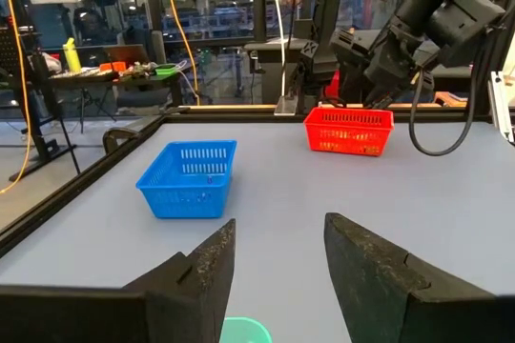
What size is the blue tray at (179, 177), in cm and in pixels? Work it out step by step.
True size ≈ 11.7 cm
Opposite edges: (139, 179), (230, 179)
Size in the image = 230 − 139 = 91 px
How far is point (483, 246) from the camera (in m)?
0.33
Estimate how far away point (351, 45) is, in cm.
49.4
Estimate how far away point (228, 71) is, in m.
3.17
